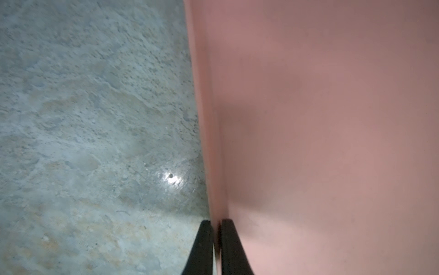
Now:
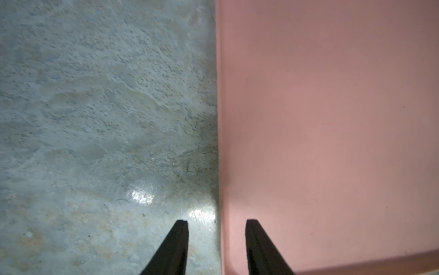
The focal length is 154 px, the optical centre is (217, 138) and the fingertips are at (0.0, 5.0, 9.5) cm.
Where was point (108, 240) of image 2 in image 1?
[114, 249]
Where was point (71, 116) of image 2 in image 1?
[61, 126]
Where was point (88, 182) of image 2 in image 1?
[88, 193]
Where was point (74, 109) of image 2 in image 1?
[62, 118]
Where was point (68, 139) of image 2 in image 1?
[63, 150]
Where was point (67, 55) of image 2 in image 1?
[45, 57]
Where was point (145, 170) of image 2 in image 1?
[141, 182]
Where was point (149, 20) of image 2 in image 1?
[126, 0]
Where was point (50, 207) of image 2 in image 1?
[58, 215]
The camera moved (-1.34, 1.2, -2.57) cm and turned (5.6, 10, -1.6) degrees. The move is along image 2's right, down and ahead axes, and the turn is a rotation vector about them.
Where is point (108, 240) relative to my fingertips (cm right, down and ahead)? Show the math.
Same point in image 1: (114, 249)
Lens distortion: small
Without the rotation = (114, 249) rotated by (-5.6, -10, 1.6) degrees = (53, 291)
Parallax in x = 53 - 108 = -55 px
Pixels from centre = 53 - 217 = -164 px
Depth = (focal length * move right - pixels from centre * move ahead) / parallax = (154 * (-1.34) - (-164) * (-2.57)) / (-55) = (-206.36 - 421.48) / (-55) = -627.84 / (-55) = 11.4 cm
Right of the camera: about -8.1 cm
Down from the camera: about 7.1 cm
From the fingertips = (right, down, depth) - fingertips = (-8.1, 7.1, 11.4) - (0.0, 5.0, 9.5) = (-8.1, 2.1, 1.9) cm
Is that point where the fingertips would close? no
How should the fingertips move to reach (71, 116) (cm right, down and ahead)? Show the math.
Same point in image 1: (61, 126)
Lens distortion: small
Without the rotation = (61, 126) rotated by (-5.6, -10, 1.6) degrees = (-5, 134)
Parallax in x = -5 - 71 = -76 px
Pixels from centre = -5 - 217 = -222 px
Depth = (focal length * move right - pixels from centre * move ahead) / parallax = (154 * (-1.34) - (-222) * (-2.57)) / (-76) = (-206.36 - 570.54) / (-76) = -776.9 / (-76) = 10.2 cm
Right of the camera: about -9.7 cm
Down from the camera: about -1.3 cm
From the fingertips = (right, down, depth) - fingertips = (-9.7, -1.3, 10.2) - (0.0, 5.0, 9.5) = (-9.7, -6.3, 0.7) cm
Is that point where the fingertips would close? no
